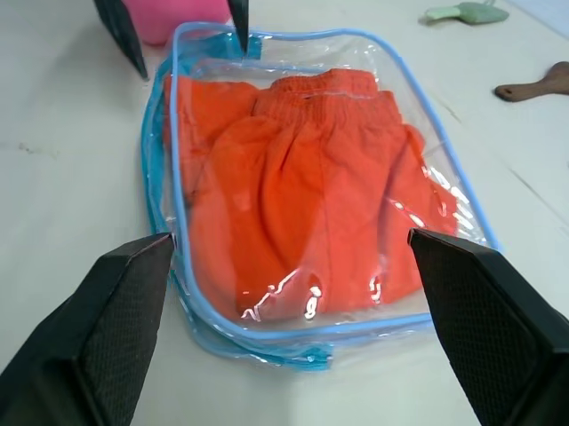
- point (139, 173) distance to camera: 0.22 meters
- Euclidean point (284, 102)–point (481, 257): 0.20 meters
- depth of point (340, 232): 0.19 meters
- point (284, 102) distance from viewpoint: 0.25 meters
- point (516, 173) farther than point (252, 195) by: 0.13 meters
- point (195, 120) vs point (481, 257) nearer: point (481, 257)
